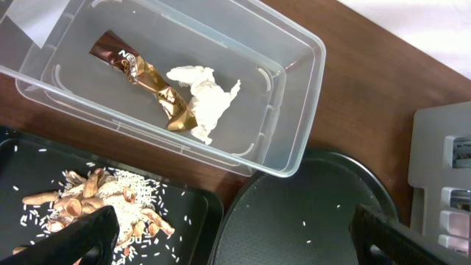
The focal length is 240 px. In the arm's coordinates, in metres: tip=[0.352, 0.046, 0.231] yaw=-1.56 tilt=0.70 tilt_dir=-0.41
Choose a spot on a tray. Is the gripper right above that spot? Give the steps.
Tray: at (32, 166)
Spot straight below the gripper: (175, 187)
Gap right in the picture ≈ -0.161 m
Gap up in the picture ≈ 0.023 m
Picture right, in the arm's axes = (cos(yaw), sin(yaw)) = (cos(-1.56), sin(-1.56)) = (0.011, -1.000)
Picture up, in the arm's axes = (-sin(yaw), cos(yaw)) = (1.000, 0.011)
Move = gap right × picture right + gap up × picture up = -0.161 × (0.011, -1.000) + 0.023 × (1.000, 0.011) = (0.021, 0.161) m
Target = tip + move = (0.352, 0.046) + (0.021, 0.161) = (0.373, 0.207) m
Length of the move = √(0.021² + 0.161²) = 0.162 m
Lined up (within 0.02 m)? 0.162 ≥ 0.02, so no
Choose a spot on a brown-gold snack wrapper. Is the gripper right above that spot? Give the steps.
Brown-gold snack wrapper: at (110, 48)
Spot straight below the gripper: (175, 187)
Gap right in the picture ≈ -0.087 m
Gap up in the picture ≈ 0.158 m
Picture right, in the arm's axes = (cos(yaw), sin(yaw)) = (cos(-1.56), sin(-1.56)) = (0.011, -1.000)
Picture up, in the arm's axes = (-sin(yaw), cos(yaw)) = (1.000, 0.011)
Move = gap right × picture right + gap up × picture up = -0.087 × (0.011, -1.000) + 0.158 × (1.000, 0.011) = (0.157, 0.089) m
Target = tip + move = (0.352, 0.046) + (0.157, 0.089) = (0.509, 0.135) m
Length of the move = √(0.157² + 0.089²) = 0.180 m
Lined up (within 0.02 m)? 0.180 ≥ 0.02, so no
